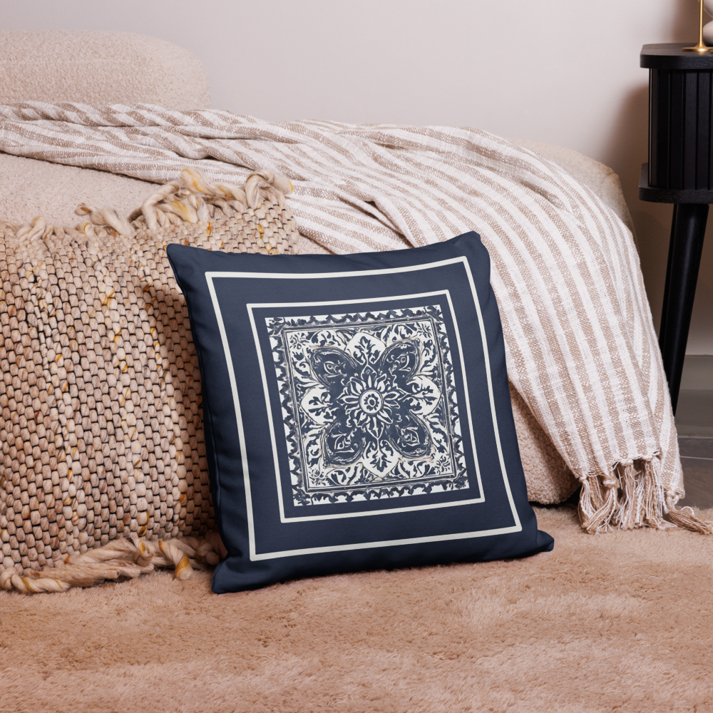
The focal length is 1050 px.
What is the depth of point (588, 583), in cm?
125.2
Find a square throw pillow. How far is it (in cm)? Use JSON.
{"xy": [355, 412], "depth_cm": 125.3}
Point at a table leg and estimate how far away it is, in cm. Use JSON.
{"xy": [680, 289], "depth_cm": 180.9}
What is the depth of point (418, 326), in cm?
128.8
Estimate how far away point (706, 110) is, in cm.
169.1
